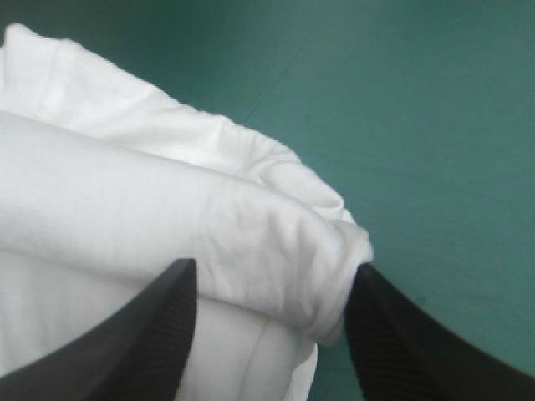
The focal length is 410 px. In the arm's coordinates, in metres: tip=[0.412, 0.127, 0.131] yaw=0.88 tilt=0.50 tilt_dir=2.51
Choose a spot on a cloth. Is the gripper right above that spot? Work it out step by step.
Cloth: pixel (125, 181)
Going straight down, the gripper lands at: (271, 289)
Offset right in the image: about -0.043 m
Offset up in the image: about 0.030 m
Image right, in the arm's axes = (cos(yaw), sin(yaw)) = (cos(0.88), sin(0.88)) = (0.637, 0.771)
Image up, in the arm's axes = (-sin(yaw), cos(yaw)) = (-0.771, 0.637)
Move = offset right * image right + offset up * image up = -0.043 * (0.637, 0.771) + 0.030 * (-0.771, 0.637) = (-0.051, -0.014) m
Target = tip + move = (0.412, 0.127) + (-0.051, -0.014) = (0.361, 0.113) m
Length of the move = sqrt((-0.051)^2 + (-0.014)^2) = 0.053 m
Lined up (within 0.02 m)? 0.053 >= 0.02, so no
